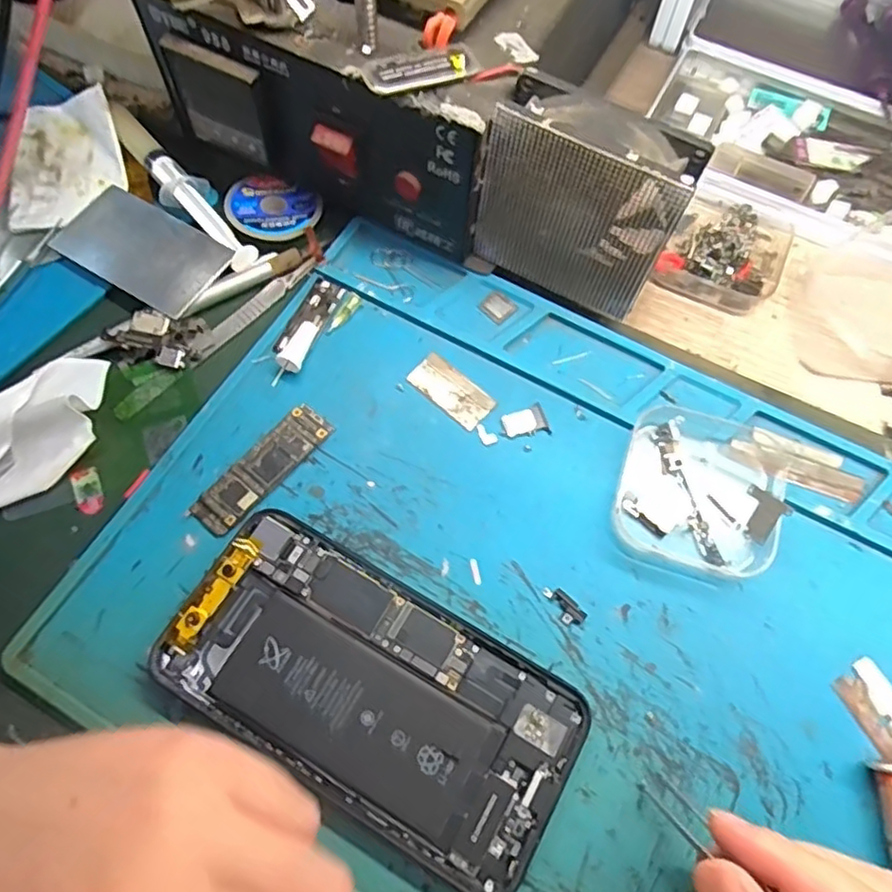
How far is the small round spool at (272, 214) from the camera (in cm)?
31.5
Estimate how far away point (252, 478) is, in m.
0.27
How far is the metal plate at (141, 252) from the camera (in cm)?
30.6
